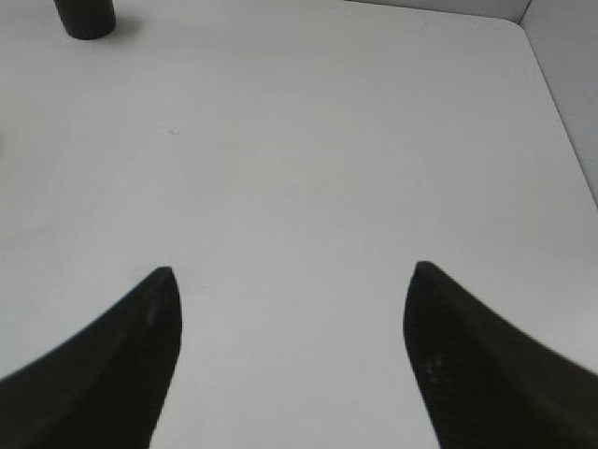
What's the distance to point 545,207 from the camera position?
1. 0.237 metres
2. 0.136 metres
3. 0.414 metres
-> 3
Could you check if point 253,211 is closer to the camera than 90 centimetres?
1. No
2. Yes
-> 2
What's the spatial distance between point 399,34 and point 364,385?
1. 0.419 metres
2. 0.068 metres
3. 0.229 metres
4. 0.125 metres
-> 1
